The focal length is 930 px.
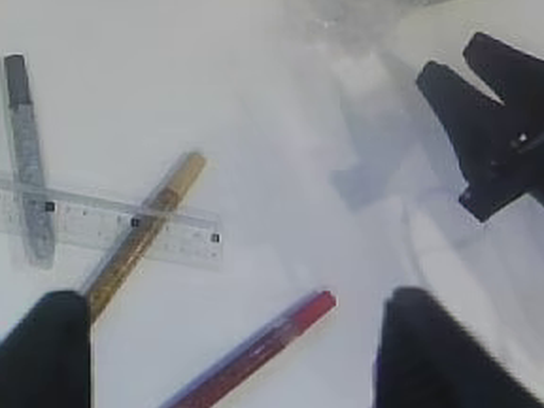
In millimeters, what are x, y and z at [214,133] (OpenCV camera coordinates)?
(-37, -45, 595)

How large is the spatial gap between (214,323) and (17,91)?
18.0 cm

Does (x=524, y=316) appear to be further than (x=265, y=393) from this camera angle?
Yes

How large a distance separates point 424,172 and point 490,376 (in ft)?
1.84

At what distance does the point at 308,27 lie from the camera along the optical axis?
65.2cm

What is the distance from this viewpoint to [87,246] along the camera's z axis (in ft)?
1.76

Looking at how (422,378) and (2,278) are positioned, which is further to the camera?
(2,278)

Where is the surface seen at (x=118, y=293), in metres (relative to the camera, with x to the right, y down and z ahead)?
(-0.089, 0.051, 0.538)

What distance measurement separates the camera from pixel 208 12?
62.2 cm

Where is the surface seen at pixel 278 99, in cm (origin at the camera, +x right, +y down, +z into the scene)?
(0.5, -7.1, 62.3)

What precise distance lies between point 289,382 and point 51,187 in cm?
18.2

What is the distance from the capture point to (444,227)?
642 millimetres

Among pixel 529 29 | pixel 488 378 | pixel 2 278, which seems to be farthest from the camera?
pixel 529 29

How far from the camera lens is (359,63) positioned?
65.9 centimetres

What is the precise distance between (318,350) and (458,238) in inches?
5.29

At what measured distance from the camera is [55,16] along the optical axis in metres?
0.58

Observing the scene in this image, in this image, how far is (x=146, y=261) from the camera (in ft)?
1.81

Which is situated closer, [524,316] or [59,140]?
[59,140]

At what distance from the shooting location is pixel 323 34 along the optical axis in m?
0.65

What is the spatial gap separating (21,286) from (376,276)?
226mm

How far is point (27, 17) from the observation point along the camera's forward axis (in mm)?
568

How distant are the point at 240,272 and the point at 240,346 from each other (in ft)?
0.14

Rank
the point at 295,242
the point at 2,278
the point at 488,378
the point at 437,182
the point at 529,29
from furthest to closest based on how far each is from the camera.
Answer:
the point at 529,29 > the point at 437,182 > the point at 295,242 > the point at 2,278 > the point at 488,378
